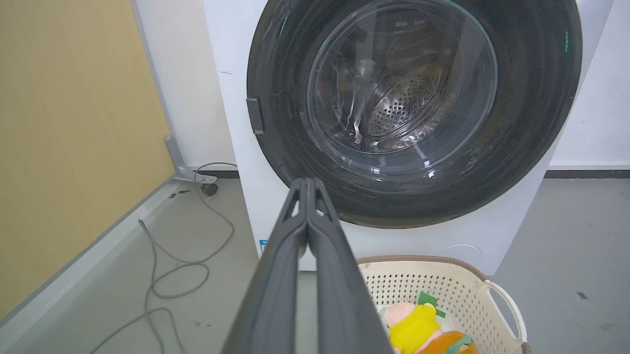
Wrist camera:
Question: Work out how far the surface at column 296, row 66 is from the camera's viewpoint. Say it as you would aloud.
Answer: three hundred ninety-two millimetres

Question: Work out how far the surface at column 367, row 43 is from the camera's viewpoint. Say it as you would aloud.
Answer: four hundred two millimetres

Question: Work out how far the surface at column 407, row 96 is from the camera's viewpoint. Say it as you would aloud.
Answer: four hundred fifty-two millimetres

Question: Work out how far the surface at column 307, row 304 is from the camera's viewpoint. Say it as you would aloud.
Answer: six hundred two millimetres

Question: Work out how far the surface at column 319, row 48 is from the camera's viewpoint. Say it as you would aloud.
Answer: three hundred ninety millimetres

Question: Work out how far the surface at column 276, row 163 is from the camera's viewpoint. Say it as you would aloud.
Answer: four hundred sixty-one millimetres

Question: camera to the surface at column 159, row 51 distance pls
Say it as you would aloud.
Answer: nine hundred sixty millimetres

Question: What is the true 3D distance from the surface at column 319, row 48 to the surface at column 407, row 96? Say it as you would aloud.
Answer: one hundred eighty-eight millimetres

